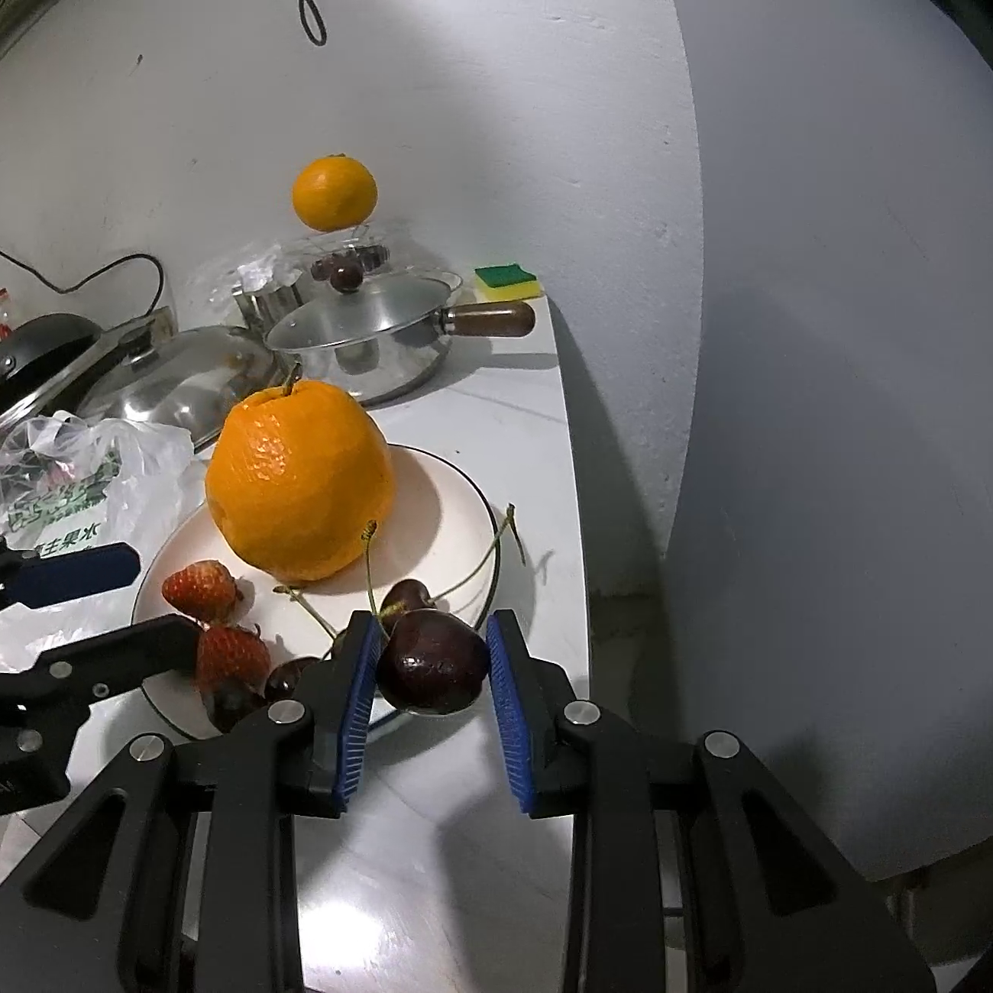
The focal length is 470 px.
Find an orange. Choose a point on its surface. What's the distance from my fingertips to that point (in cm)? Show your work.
Where the fingertips would meet: pixel (436, 629), depth ~ 12.9 cm
Orange: pixel (301, 482), depth ~ 18.1 cm
Forward = object depth - fingertip depth = 18.1 - 12.9 = 5.2 cm
Right of the fingertips ~ -5.3 cm
Down from the fingertips ~ -4.3 cm
Distance = sqrt(forward**2 + right**2 + down**2) = sqrt(5.2**2 + (-5.3)**2 + (-4.3)**2) = 8.6 cm
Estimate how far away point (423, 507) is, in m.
0.250
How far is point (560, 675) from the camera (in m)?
0.094
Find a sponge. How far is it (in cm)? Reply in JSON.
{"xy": [509, 279], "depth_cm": 51.8}
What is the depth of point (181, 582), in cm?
20.2
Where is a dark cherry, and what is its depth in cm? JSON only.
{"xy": [435, 663], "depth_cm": 10.7}
